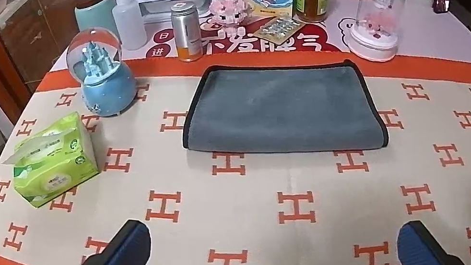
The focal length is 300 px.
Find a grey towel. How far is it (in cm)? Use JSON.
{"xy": [284, 110], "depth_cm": 45.4}
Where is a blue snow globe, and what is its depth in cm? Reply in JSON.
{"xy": [102, 76], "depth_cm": 41.6}
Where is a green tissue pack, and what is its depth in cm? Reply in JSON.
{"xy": [54, 160], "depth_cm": 33.2}
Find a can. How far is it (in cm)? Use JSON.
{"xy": [187, 30], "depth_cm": 50.6}
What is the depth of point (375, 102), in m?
0.486
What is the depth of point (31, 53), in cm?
100.9
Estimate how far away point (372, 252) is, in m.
0.326
